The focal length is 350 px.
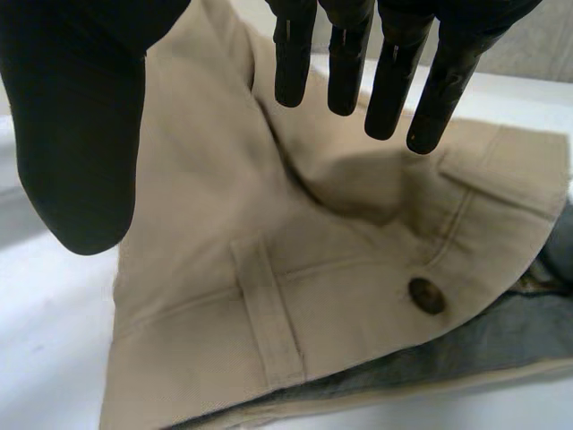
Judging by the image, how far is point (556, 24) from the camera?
570 millimetres

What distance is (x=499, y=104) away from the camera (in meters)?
0.544

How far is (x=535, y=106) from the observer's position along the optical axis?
52.3 centimetres

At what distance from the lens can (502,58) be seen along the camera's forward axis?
0.640 metres

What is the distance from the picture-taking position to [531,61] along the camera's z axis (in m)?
0.612

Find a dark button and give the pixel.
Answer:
(427, 294)
